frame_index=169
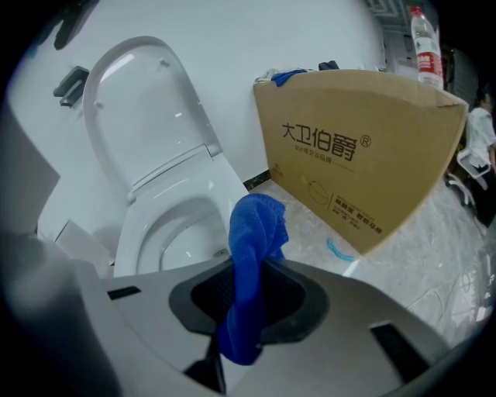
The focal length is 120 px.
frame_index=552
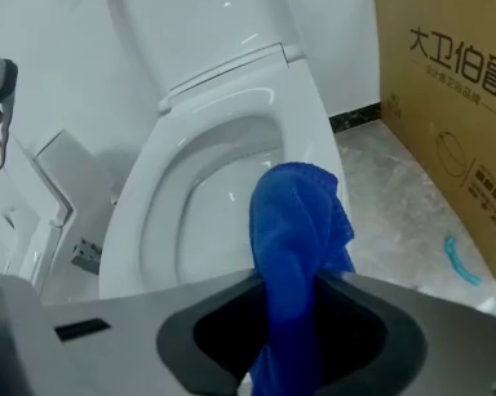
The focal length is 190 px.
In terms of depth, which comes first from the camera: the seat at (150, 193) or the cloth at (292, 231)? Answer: The cloth.
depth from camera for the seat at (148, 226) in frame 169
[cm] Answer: Around 23.8 centimetres.
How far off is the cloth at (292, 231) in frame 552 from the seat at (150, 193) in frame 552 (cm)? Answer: Around 28.4 centimetres.
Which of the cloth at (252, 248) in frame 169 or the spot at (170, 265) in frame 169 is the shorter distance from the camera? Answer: The cloth at (252, 248) in frame 169.
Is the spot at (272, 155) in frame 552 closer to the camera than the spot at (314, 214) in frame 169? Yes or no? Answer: Yes.
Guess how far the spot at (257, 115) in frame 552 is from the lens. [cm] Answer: Around 32.1 centimetres.
